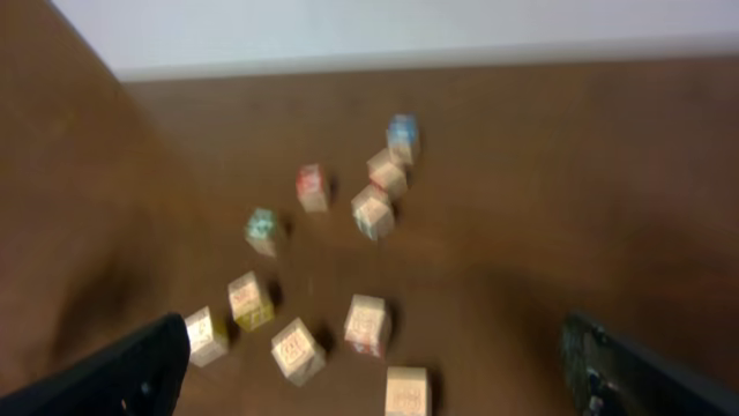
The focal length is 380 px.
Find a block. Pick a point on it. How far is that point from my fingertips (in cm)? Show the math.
Where the fingertips would meet: at (365, 344), depth: about 9.5 cm
Block: at (298, 354), depth: about 30.5 cm
Ahead = object depth - fingertip depth = 30.5 - 9.5 = 21.0 cm
Right of the fingertips: about -5.5 cm
Down from the fingertips: about 8.6 cm
Distance = sqrt(ahead^2 + right^2 + down^2) = sqrt(21.0^2 + (-5.5)^2 + 8.6^2) = 23.3 cm
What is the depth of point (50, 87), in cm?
82.2
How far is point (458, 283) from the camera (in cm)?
33.8
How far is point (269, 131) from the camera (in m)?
0.586
